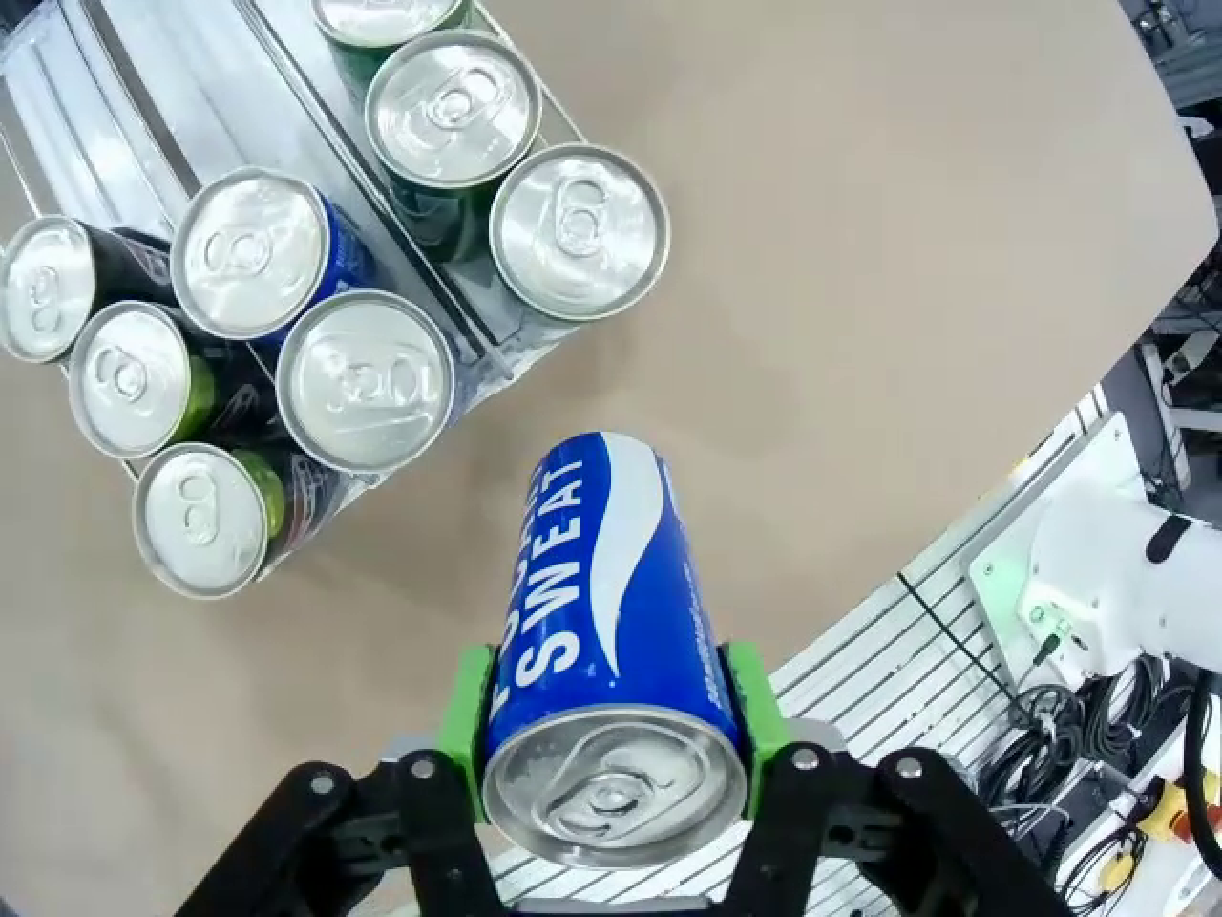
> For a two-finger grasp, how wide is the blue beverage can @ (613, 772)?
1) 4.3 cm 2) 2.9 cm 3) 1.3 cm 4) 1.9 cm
1
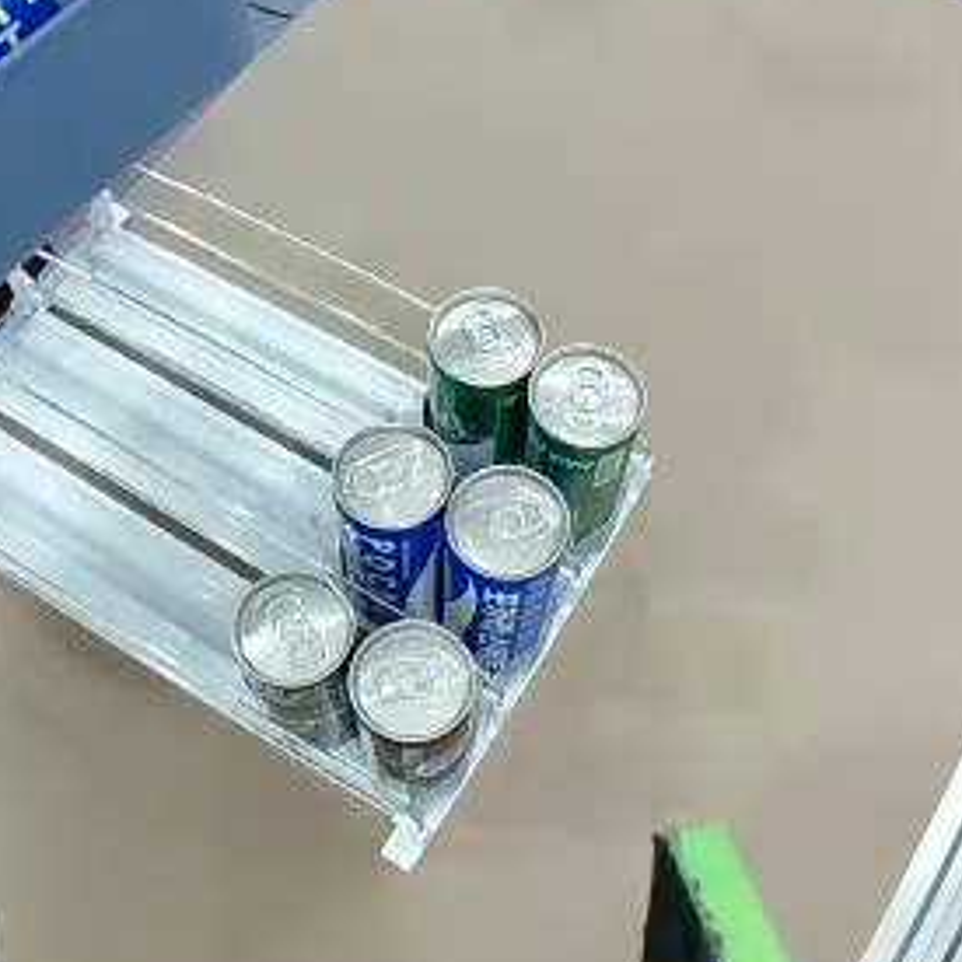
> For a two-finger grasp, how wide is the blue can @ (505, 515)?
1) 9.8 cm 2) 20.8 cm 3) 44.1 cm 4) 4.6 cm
4
